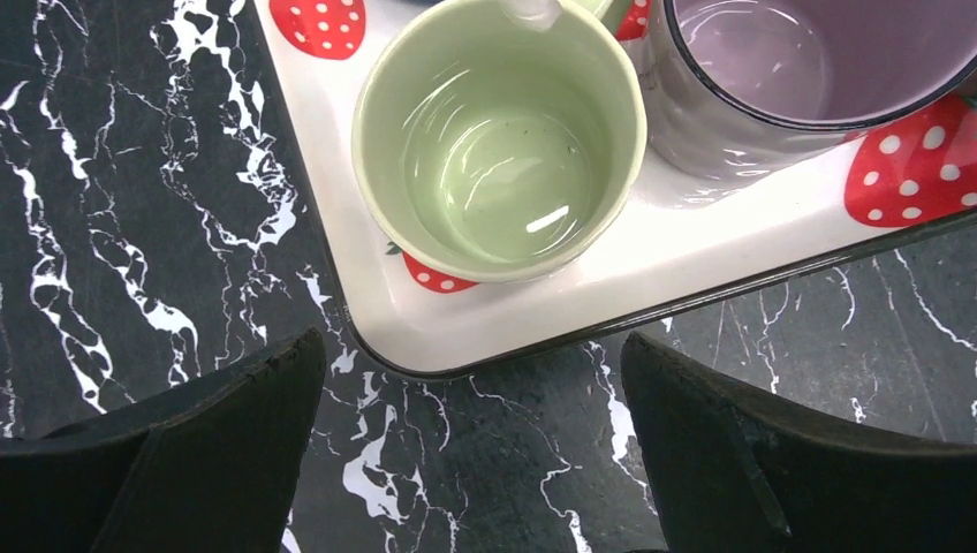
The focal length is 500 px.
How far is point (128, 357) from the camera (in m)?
0.267
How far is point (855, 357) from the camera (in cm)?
21.4
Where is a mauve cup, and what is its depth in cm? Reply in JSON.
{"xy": [778, 75], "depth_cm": 20.9}
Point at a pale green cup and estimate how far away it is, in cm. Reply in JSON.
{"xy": [504, 83], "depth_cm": 17.5}
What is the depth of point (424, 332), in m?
0.231
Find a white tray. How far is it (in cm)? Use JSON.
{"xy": [673, 252], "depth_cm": 22.0}
